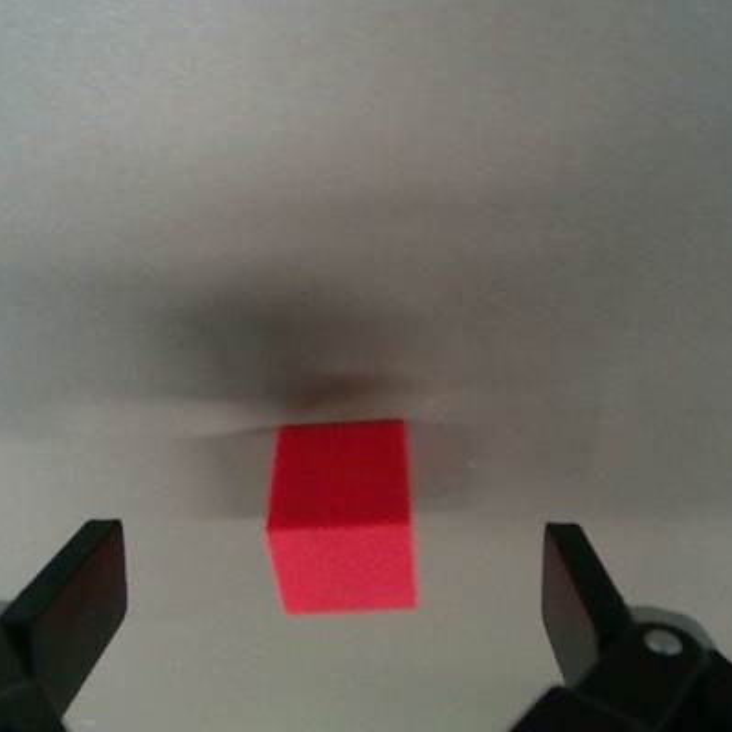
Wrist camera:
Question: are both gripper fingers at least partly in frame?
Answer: Yes, both are visible

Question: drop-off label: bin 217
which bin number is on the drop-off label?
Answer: Bin 217

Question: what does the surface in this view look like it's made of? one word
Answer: Metal

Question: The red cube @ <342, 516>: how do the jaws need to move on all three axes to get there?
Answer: Right 0.1 centimeters, up 1.1 centimeters, forward 0.3 centimeters.

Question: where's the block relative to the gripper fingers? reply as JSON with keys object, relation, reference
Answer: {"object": "block", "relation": "between", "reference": "gripper fingers"}

